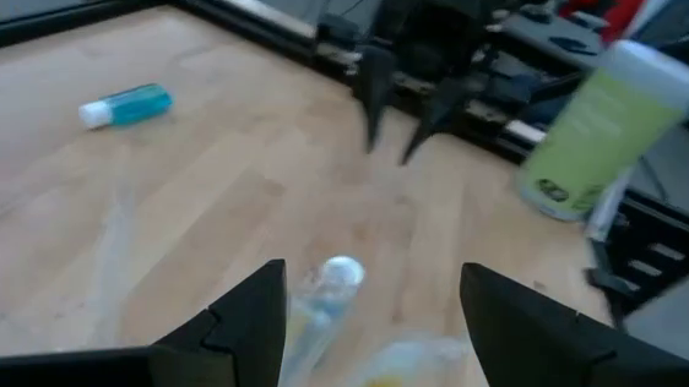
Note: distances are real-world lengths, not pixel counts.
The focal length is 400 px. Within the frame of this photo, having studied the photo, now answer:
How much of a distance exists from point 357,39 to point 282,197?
167 millimetres

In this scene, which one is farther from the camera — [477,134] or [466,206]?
[477,134]

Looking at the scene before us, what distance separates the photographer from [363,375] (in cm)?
29.0

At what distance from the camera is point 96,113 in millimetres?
382

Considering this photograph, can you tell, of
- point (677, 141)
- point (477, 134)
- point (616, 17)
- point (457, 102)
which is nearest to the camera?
point (457, 102)

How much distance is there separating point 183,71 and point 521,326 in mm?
541

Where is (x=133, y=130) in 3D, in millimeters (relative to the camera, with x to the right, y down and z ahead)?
(-217, -64, 409)

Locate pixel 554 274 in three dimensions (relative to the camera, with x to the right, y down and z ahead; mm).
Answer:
(243, 94, 452)

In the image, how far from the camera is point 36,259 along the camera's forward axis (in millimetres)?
278

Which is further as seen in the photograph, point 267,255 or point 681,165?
point 681,165

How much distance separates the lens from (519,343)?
7.5 centimetres

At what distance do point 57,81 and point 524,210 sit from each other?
1.909 ft

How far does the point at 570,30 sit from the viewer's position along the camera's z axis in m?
1.334

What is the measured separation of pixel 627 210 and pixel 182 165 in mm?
649

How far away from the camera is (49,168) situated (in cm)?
34.0

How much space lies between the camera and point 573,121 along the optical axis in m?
0.497

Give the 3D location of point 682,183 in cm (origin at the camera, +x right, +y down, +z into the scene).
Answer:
(292.4, -8.9, 339.1)

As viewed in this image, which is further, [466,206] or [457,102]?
[466,206]

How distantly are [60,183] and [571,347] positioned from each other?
1.272 feet

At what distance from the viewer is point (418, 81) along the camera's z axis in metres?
0.336

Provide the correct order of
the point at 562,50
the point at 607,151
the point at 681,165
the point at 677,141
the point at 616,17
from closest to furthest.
the point at 607,151 → the point at 562,50 → the point at 616,17 → the point at 681,165 → the point at 677,141

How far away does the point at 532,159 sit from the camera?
0.550 m

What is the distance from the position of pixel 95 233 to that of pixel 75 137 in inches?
4.86
